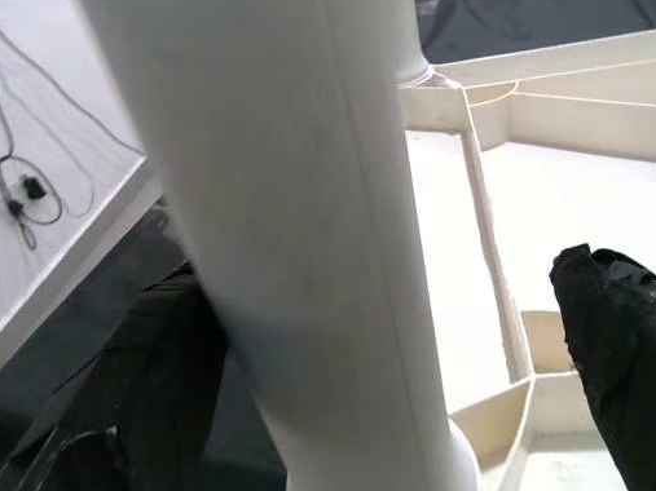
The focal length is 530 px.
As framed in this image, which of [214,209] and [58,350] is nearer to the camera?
[214,209]

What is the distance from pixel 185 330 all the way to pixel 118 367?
11mm

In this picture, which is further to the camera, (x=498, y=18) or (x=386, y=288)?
(x=498, y=18)

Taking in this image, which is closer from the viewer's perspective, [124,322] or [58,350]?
[124,322]

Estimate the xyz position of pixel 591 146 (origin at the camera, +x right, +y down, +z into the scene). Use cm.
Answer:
(16.4, -6.1, 31.6)

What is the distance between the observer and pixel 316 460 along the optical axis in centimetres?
9.9

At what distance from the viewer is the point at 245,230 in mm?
71

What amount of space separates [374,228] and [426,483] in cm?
6.1

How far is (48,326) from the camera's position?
0.867 ft

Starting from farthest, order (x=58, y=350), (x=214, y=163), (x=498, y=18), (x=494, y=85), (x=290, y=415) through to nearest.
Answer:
(x=498, y=18) > (x=494, y=85) > (x=58, y=350) > (x=290, y=415) > (x=214, y=163)

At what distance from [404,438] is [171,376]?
4.6 centimetres

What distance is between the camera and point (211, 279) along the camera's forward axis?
7.6 centimetres

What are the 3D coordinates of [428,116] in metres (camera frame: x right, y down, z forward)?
(0.075, -0.095, 0.382)

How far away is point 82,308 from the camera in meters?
0.271

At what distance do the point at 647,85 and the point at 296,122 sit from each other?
34.8 centimetres

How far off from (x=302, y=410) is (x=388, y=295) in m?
0.027

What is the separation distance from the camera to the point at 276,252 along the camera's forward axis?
0.236 feet

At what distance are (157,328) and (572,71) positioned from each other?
36.0cm

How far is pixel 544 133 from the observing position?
13.16 inches

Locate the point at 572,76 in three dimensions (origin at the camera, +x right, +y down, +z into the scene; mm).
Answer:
(166, -114, 343)

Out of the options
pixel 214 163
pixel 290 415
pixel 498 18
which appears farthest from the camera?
pixel 498 18

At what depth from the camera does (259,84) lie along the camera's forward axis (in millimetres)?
60

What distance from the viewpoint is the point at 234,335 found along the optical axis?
0.082m
